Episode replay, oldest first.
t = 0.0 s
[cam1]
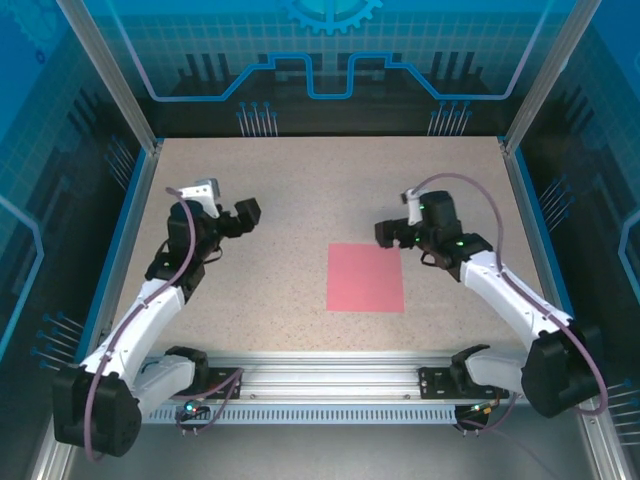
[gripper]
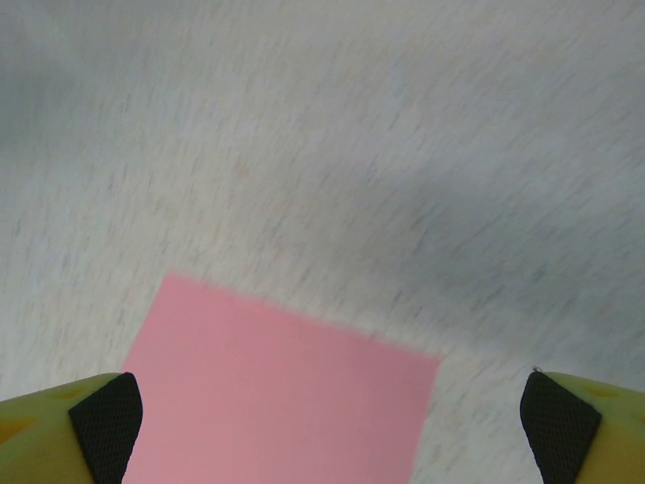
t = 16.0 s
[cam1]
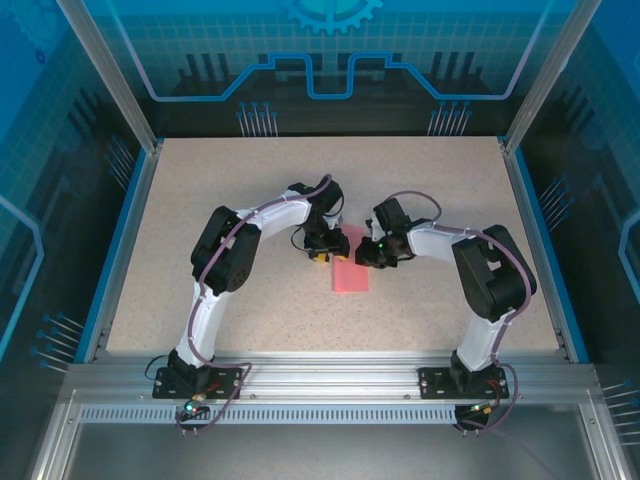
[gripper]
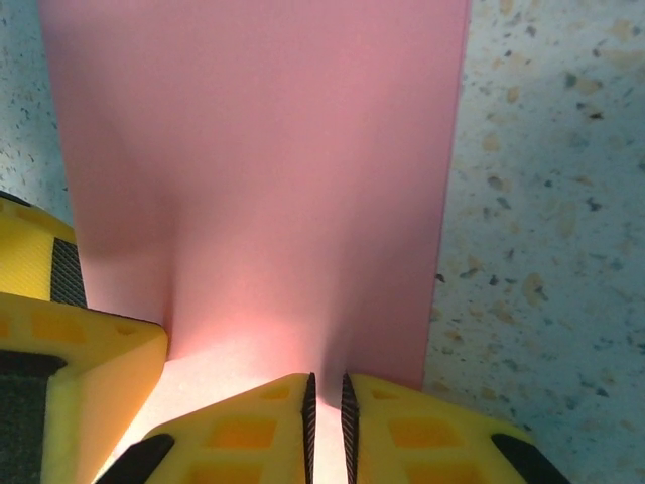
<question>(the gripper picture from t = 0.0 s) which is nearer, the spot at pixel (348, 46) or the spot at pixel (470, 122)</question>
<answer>The spot at pixel (470, 122) is closer.</answer>
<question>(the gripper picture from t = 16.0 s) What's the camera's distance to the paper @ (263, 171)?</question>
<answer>The camera is 3.5 inches from the paper @ (263, 171).</answer>
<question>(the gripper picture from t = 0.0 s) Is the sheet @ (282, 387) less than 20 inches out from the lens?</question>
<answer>Yes</answer>
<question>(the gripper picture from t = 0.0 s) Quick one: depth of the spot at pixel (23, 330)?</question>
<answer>Depth: 11.4 inches.</answer>
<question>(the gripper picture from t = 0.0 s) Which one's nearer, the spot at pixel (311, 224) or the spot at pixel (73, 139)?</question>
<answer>The spot at pixel (311, 224).</answer>
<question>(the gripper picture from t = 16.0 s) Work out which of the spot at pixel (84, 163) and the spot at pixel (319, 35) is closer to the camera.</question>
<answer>the spot at pixel (319, 35)</answer>
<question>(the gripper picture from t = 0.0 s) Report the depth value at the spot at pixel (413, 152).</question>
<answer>11.3 inches, roughly.</answer>
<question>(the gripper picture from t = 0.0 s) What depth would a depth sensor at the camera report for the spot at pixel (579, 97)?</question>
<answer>The depth is 11.0 inches.</answer>
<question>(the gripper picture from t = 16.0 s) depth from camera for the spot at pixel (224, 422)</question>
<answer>I'd say 2.7 inches.</answer>
